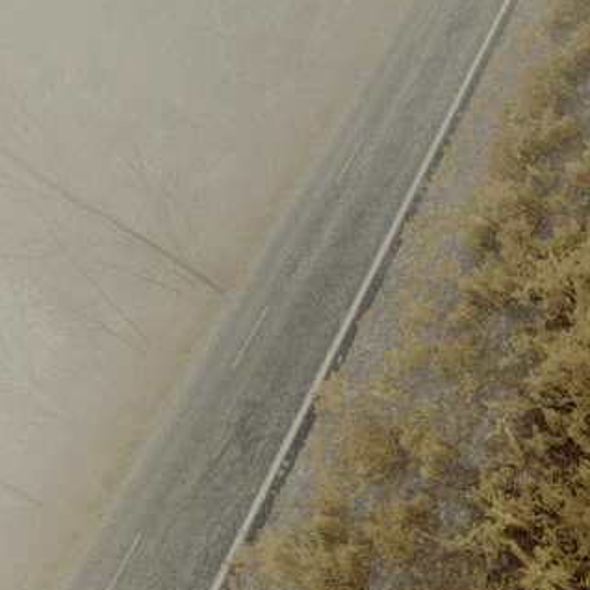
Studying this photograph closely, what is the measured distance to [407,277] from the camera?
27.6 ft

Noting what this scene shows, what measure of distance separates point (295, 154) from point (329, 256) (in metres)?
12.4

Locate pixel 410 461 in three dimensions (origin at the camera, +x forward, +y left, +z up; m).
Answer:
(5.87, -1.13, -1.65)

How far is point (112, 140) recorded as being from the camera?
99.6 feet

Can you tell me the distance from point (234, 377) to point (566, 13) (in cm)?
799

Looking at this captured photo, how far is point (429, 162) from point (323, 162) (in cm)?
689

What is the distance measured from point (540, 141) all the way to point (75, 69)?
89.0 ft

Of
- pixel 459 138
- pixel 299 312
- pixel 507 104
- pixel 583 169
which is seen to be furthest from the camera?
pixel 299 312

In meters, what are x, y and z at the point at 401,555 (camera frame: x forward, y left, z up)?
(5.02, -0.90, -2.23)

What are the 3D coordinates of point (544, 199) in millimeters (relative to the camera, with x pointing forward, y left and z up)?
(6515, -2635, 1002)

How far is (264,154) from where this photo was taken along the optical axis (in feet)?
95.0

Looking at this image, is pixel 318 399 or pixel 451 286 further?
pixel 318 399

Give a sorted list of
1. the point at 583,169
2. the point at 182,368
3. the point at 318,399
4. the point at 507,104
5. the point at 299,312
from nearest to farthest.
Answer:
the point at 583,169 → the point at 318,399 → the point at 507,104 → the point at 299,312 → the point at 182,368

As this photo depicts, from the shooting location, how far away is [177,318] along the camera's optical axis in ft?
70.9

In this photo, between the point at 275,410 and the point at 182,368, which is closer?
the point at 275,410

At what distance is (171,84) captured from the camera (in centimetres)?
3192

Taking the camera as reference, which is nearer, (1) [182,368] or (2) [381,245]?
(2) [381,245]

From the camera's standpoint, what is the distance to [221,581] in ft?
23.4

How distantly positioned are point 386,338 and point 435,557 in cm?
337

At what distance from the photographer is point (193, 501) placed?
30.1ft

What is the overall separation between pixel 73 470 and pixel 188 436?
37.0ft

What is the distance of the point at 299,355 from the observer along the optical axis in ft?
30.8

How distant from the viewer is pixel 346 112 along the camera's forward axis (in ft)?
61.2
